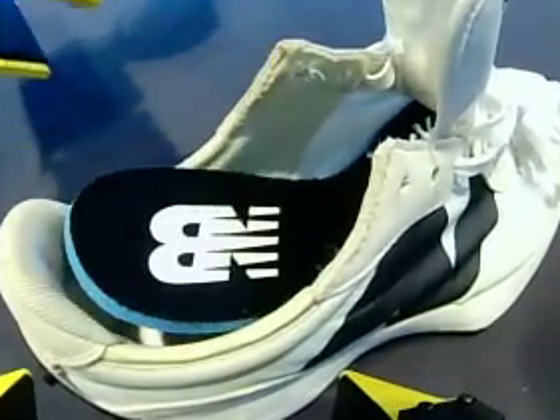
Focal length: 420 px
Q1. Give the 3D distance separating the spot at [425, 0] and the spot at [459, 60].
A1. 0.053 meters

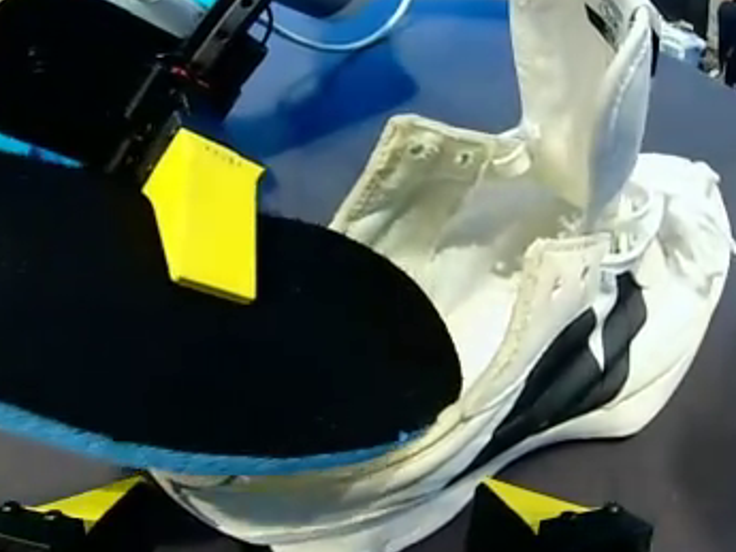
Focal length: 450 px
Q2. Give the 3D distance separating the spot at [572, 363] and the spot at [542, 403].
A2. 0.016 meters

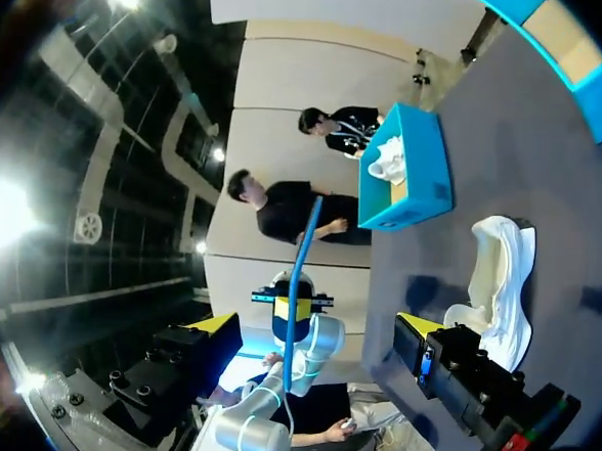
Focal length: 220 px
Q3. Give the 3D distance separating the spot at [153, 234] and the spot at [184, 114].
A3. 2.681 meters

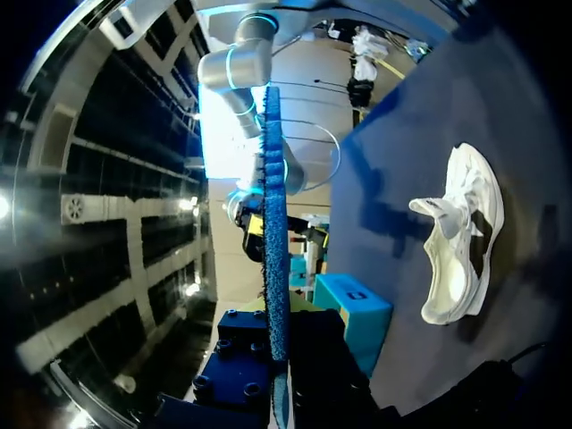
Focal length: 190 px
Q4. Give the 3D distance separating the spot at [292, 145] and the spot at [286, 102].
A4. 0.582 meters

